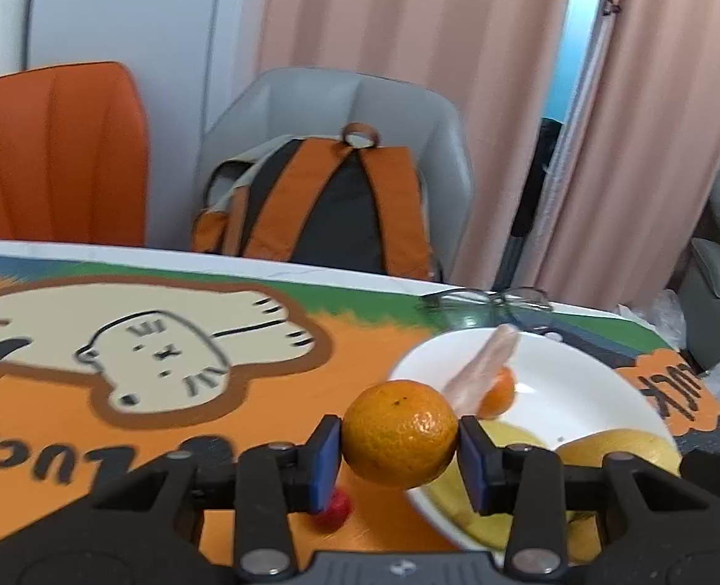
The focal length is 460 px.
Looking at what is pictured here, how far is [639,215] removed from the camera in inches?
60.81

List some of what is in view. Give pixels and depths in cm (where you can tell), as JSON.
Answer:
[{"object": "small red fruit", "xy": [335, 515]}, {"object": "white plate", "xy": [580, 394], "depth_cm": 31.0}, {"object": "round orange", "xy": [400, 432], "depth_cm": 12.3}, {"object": "backpack", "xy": [332, 201], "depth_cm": 66.7}, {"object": "grey chair", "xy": [344, 108], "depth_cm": 78.0}, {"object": "cat mat", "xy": [64, 400], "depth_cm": 26.0}]

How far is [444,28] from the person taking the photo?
122.8 centimetres

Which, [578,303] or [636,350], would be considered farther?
[578,303]

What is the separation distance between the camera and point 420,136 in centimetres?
74.1

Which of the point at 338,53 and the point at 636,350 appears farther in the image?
the point at 338,53

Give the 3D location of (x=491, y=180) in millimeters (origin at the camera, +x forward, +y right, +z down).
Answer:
(1489, 437, -383)

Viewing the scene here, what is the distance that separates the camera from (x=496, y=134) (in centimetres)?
140.8

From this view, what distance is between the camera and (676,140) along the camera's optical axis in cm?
138.0

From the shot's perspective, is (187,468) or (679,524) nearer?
(679,524)

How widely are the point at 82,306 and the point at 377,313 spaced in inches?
10.31

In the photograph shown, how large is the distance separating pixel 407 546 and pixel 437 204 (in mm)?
581

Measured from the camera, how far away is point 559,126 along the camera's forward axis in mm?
1512

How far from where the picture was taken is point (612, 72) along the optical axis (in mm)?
1246

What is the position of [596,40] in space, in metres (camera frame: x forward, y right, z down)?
(1.210, 0.749, -0.846)

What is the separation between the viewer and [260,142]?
0.75 metres

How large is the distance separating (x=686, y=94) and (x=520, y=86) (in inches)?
27.06

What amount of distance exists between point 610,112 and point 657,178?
0.36 metres
